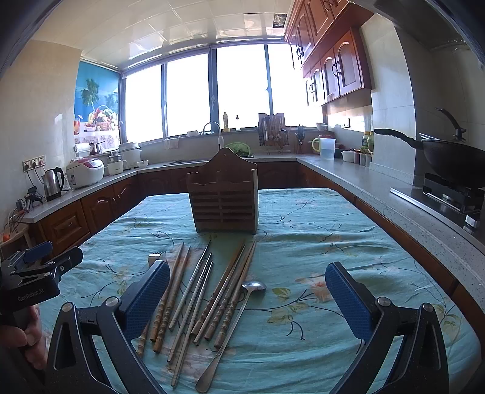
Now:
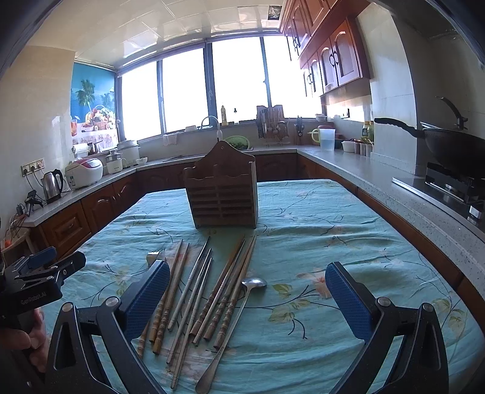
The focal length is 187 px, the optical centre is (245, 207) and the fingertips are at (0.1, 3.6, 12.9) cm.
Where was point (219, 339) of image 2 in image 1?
[219, 339]
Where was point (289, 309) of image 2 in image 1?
[287, 312]
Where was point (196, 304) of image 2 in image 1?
[197, 305]
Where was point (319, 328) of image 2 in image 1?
[316, 329]
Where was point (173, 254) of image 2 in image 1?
[174, 257]
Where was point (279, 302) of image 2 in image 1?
[278, 305]
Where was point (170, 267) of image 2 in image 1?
[171, 268]
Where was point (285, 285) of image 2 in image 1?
[284, 289]
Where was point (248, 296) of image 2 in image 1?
[247, 298]
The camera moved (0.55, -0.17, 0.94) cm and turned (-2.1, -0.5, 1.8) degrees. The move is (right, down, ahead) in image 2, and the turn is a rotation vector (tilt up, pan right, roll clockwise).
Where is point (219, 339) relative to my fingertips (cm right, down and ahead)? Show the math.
Same point in image 1: (219, 339)
Lens distortion: too large to triangulate
Depth by eye ≈ 15.0 cm
Right of the camera ≈ -2.7 cm
Down from the camera ≈ 13.1 cm
Offset = (right, down, depth) - fingertips = (-2.7, 13.1, 15.0) - (0.1, 3.6, 12.9) = (-2.8, 9.5, 2.1) cm
Would the fingertips close on that exact spot? no
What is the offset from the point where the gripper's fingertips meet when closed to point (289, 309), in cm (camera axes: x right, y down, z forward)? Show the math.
Same point in image 1: (287, 312)
Lens distortion: too large to triangulate
Depth by eye ≈ 18.3 cm
Right of the camera ≈ 4.8 cm
Down from the camera ≈ 11.5 cm
Offset = (right, down, depth) - fingertips = (4.8, 11.5, 18.3) - (0.1, 3.6, 12.9) = (4.7, 7.9, 5.4) cm
Would the fingertips close on that exact spot? no
